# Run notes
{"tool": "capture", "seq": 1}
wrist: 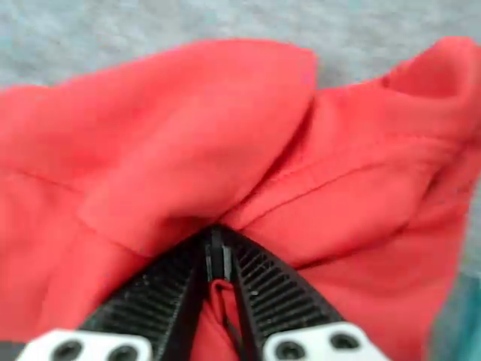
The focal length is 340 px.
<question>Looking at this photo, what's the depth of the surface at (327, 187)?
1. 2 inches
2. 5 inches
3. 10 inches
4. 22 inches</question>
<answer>2</answer>
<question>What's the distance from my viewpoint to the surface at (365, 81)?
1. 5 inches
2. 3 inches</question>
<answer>1</answer>
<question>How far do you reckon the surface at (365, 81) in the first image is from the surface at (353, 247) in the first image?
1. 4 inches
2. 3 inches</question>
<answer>2</answer>
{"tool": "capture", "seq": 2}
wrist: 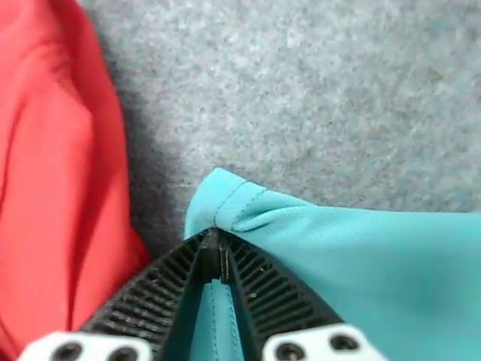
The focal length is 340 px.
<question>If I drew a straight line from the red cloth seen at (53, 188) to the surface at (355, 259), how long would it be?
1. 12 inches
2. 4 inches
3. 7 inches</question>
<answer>2</answer>
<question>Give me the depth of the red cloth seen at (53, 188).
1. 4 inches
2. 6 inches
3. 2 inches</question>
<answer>1</answer>
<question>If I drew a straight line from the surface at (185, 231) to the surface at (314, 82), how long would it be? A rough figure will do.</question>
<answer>3 inches</answer>
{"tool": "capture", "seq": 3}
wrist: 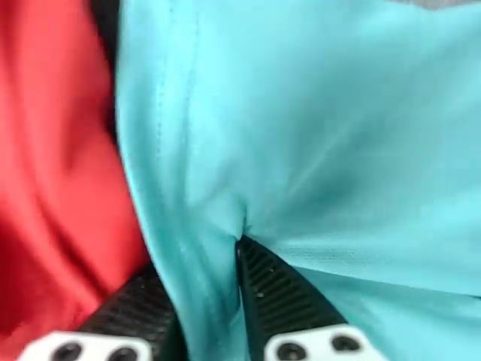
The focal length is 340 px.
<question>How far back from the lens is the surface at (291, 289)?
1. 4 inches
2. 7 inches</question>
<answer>1</answer>
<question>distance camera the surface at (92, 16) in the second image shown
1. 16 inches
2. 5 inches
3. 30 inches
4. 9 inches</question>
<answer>2</answer>
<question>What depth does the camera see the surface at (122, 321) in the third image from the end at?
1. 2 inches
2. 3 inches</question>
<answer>2</answer>
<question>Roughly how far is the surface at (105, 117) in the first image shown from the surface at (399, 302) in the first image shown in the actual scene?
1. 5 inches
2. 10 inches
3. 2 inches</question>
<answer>1</answer>
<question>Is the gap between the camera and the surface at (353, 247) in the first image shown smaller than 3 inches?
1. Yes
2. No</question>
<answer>2</answer>
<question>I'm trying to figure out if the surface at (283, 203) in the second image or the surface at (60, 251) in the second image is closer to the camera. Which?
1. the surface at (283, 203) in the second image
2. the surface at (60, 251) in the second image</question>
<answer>2</answer>
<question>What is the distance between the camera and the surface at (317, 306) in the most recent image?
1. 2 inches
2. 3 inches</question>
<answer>2</answer>
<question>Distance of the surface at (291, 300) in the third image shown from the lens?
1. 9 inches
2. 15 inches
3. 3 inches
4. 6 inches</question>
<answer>3</answer>
